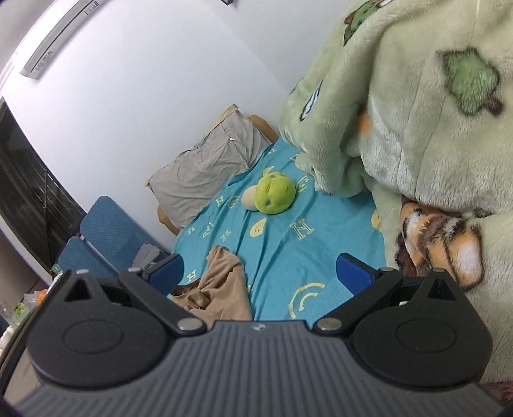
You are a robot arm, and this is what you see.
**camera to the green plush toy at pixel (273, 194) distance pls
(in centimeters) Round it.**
The green plush toy at pixel (273, 194) sits about 67 centimeters away.

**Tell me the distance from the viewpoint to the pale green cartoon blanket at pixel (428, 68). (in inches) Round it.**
The pale green cartoon blanket at pixel (428, 68) sits about 5 inches away.

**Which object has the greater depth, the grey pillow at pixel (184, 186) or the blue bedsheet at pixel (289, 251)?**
That would be the grey pillow.

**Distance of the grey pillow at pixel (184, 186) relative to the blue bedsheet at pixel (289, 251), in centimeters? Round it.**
Just about 88 centimeters.

